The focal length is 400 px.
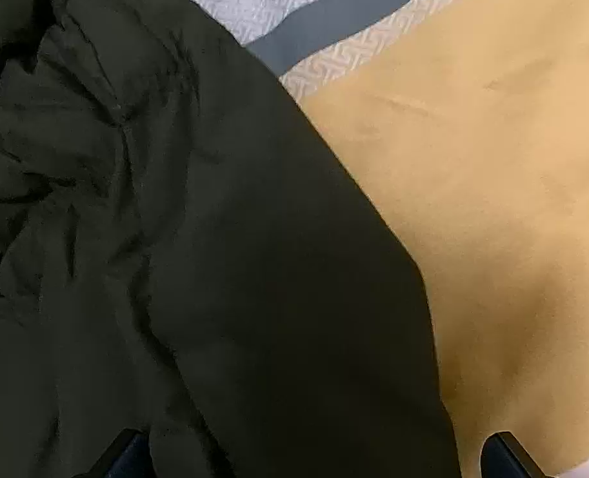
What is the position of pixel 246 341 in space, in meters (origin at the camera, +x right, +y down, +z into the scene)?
(-0.014, 0.028, 0.109)

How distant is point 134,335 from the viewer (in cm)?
12.8

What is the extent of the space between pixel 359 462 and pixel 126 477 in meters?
0.065

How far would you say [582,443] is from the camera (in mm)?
96

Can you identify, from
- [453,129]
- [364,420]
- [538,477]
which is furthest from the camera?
[453,129]

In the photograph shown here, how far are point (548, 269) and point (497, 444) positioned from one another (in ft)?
0.185

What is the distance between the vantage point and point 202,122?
12.7 cm

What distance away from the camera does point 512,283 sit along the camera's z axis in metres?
0.112

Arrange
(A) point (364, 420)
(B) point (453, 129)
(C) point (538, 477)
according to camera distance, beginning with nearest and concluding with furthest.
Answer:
(C) point (538, 477) → (A) point (364, 420) → (B) point (453, 129)

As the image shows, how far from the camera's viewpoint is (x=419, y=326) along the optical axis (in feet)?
0.374

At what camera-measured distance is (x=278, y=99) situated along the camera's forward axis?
130mm

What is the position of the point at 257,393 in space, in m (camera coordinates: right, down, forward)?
(-0.011, 0.042, 0.104)

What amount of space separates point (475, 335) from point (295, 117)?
0.300 feet

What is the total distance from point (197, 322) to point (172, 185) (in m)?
0.045

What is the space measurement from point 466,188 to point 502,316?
4.2 cm

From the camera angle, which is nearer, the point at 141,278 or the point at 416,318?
the point at 416,318

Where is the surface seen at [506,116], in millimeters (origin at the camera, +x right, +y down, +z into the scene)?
(68, -44, 115)

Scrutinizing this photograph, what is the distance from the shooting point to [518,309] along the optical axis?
11.1cm

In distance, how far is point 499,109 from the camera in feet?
0.382

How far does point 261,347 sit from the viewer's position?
0.109 meters

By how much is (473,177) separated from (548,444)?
9.2 cm

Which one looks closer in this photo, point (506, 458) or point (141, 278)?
point (506, 458)
